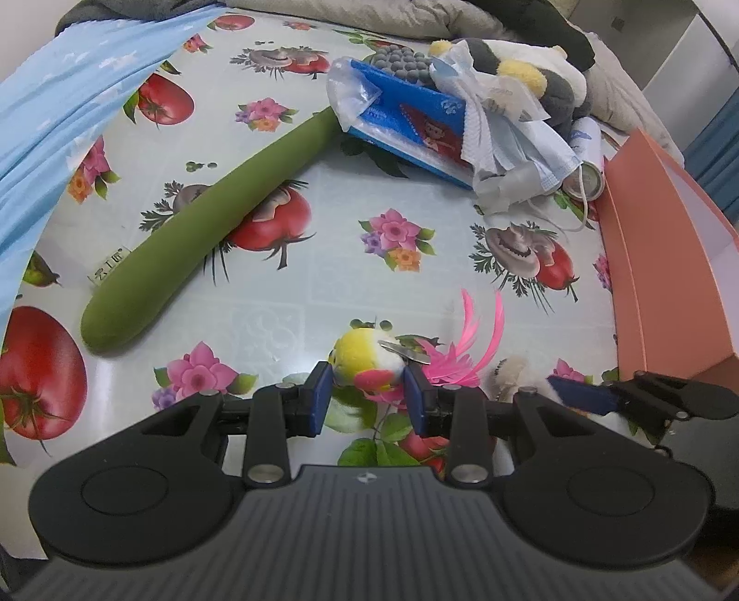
[request] Camera-to-green soft tube at [208, 222] range?
[reply] 19.4 cm
[request] distance camera the point at [482, 481]
[reply] 5.7 cm
[request] Which one's further back, the point at [184, 264] or the point at [624, 223]?
[reply] the point at [624, 223]
[request] Which of the point at [529, 340] and the point at [168, 402] is at the greater distance from the camera?
[reply] the point at [529, 340]
[request] From where this photo was taken, how far away is the point at [448, 195]?
[reply] 29.6 cm
[request] What's the z-distance of the point at [592, 335] from the camera?
[reply] 26.1 cm
[request] what is distance between the point at [482, 481] and the green soft tube at [208, 222]
[reply] 19.9 cm
